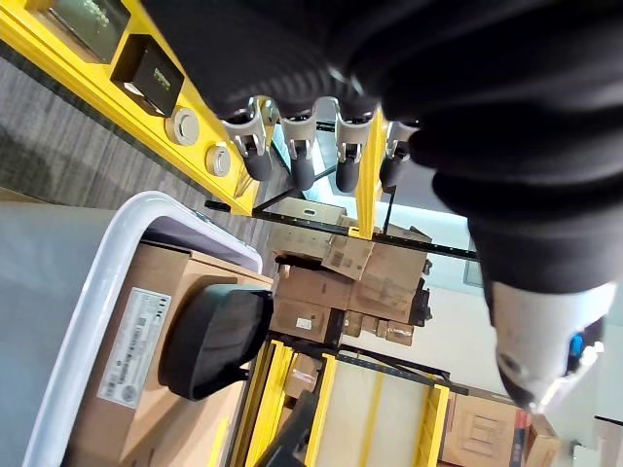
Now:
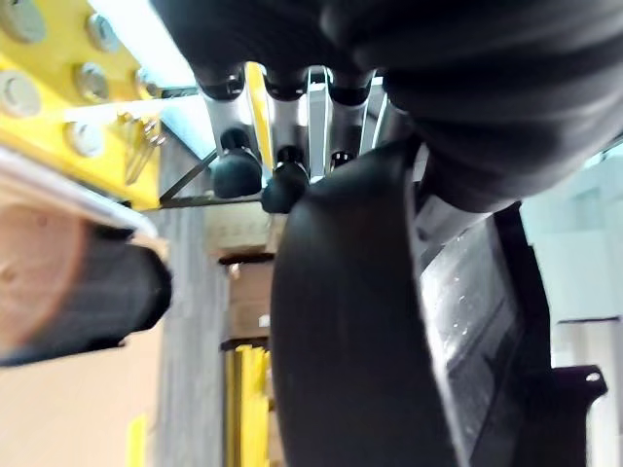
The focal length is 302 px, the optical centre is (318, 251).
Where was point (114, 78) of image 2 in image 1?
hidden
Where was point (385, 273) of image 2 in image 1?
on the gripper
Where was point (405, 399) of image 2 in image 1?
on the gripper
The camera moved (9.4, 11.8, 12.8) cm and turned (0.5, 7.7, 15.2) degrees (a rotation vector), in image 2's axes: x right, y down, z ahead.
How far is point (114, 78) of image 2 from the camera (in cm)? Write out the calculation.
Same point in image 1: hidden, so can't triangulate
Estimated depth ≈ 87.8 cm
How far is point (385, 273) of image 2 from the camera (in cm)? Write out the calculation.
Same point in image 1: it moves with the camera, so can't triangulate
Estimated depth ≈ 6.6 cm
